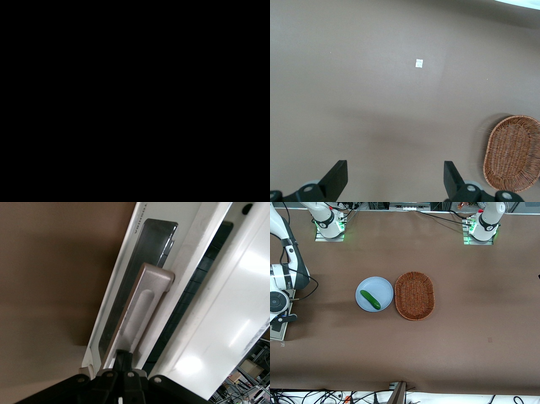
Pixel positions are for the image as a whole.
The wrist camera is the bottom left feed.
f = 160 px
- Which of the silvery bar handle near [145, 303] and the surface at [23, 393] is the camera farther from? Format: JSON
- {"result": "surface at [23, 393]"}
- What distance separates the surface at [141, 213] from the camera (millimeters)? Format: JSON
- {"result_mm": 238}
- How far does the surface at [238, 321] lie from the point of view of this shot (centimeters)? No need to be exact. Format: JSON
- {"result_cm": 19}
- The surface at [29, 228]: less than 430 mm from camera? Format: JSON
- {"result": true}
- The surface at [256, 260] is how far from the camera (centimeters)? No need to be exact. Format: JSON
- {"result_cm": 14}
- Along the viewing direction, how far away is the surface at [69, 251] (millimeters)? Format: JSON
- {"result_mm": 256}
